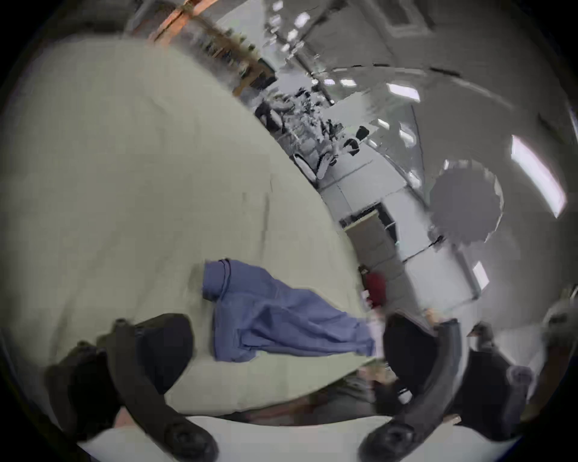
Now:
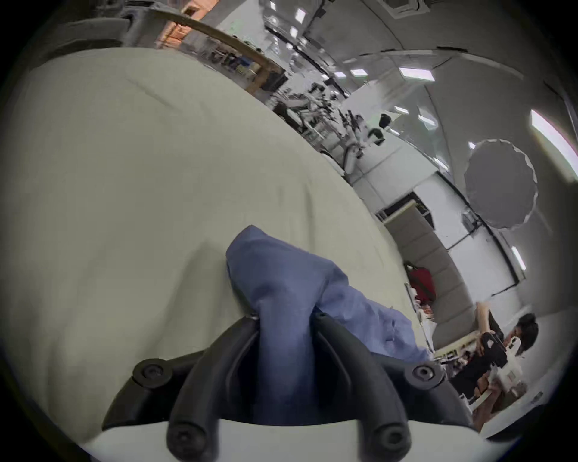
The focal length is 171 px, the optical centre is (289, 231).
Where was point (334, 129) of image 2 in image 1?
[313, 134]
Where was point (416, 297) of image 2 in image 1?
[368, 298]
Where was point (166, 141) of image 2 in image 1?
[166, 149]
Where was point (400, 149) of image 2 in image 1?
[372, 161]
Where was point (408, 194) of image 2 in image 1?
[377, 204]
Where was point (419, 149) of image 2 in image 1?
[395, 162]
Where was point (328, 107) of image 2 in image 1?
[311, 112]
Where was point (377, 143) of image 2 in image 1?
[352, 153]
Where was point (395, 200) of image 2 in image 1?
[362, 207]
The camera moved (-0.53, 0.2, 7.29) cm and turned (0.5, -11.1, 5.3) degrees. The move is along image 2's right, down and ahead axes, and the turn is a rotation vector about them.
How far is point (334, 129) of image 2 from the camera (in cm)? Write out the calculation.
In image 1: (313, 134)
Lens distortion: too large to triangulate
Estimated depth ≈ 338.2 cm
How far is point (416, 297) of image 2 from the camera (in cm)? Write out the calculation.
In image 1: (368, 298)
Lens distortion: too large to triangulate
Estimated depth ≈ 79.3 cm
